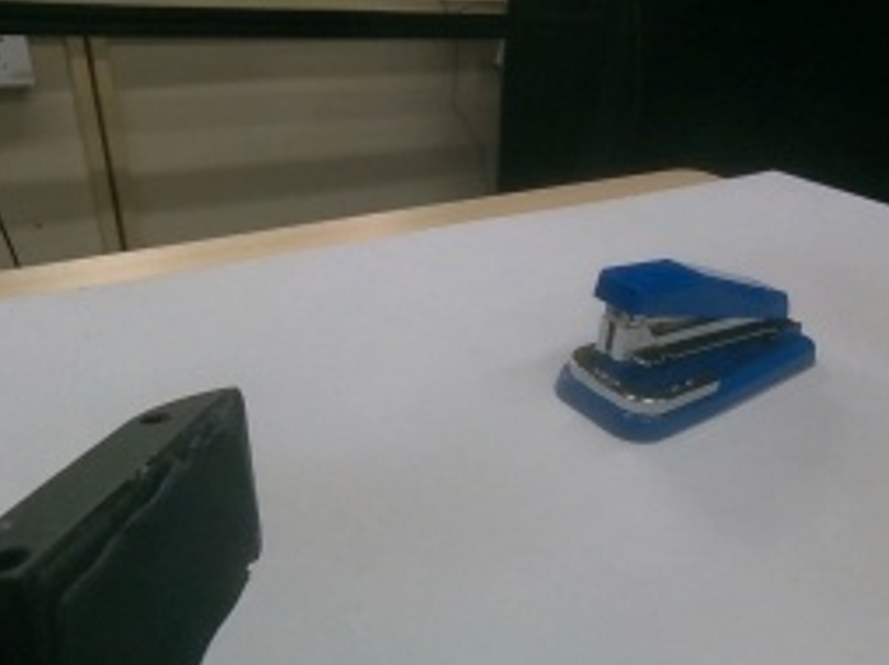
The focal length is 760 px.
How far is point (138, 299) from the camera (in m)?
0.375
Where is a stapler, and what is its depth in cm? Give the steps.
Position in the image: (698, 341)
Endpoints: (670, 431), (709, 275)
Size in the image = √((709 - 670)² + (431 - 275)²) = 161 px
Real size ≈ 6.7 cm
Depth = focal length · real size / size in the image = 760 · 6.7 / 161 = 31.6 cm
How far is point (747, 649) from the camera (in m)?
0.213
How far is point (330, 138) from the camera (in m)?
1.629
